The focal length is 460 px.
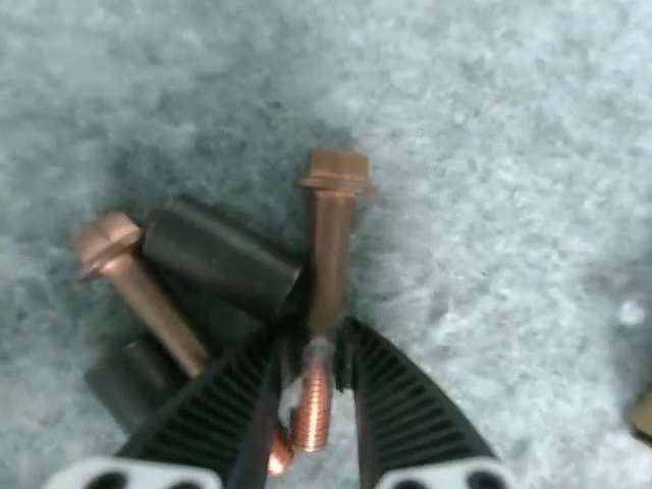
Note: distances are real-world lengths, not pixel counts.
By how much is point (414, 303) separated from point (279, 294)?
0.03m

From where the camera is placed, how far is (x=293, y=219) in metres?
0.11

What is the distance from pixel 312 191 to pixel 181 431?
56 mm

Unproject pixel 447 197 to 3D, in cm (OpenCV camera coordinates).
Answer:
(2.6, -1.1, 10.8)

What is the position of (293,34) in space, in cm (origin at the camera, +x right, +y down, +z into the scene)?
(-1.0, -4.8, 10.4)

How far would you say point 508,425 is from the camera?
112 mm

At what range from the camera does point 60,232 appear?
10.4cm

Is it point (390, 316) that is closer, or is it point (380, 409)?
point (380, 409)

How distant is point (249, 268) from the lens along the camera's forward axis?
3.82 inches

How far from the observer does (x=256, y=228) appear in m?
0.11

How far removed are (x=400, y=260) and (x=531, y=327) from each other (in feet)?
0.12

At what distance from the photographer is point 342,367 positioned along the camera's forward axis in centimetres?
11.0

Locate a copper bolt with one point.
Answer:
(330, 235)

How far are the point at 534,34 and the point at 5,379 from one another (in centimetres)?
14.6

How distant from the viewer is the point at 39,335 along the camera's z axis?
4.12 inches

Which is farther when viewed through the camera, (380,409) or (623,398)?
(623,398)

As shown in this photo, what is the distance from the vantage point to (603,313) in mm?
112
